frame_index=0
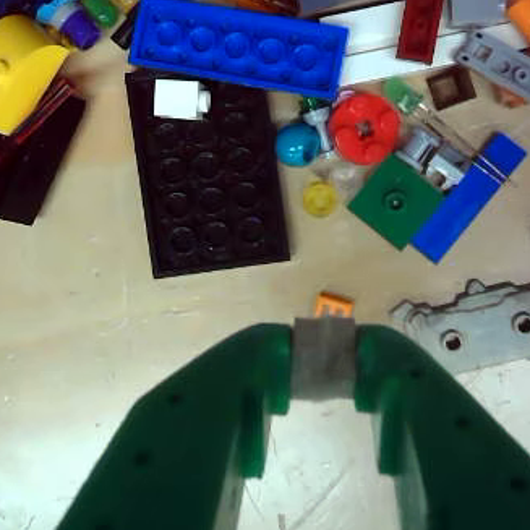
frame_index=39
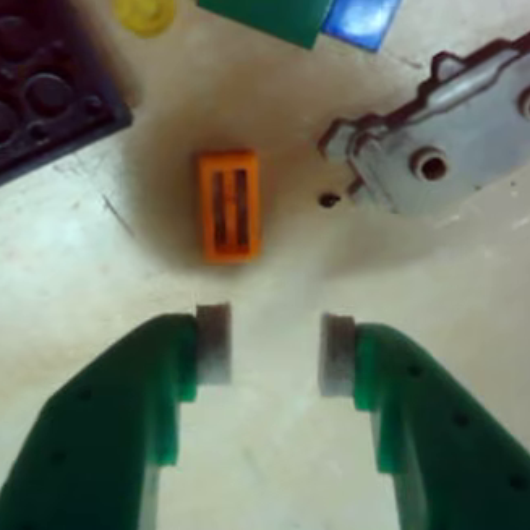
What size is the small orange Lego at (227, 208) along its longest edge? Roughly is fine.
2 centimeters
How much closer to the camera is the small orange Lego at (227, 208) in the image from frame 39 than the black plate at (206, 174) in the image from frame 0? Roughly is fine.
9 centimeters
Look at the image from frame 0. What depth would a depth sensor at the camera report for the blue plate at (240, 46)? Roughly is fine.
19 centimeters
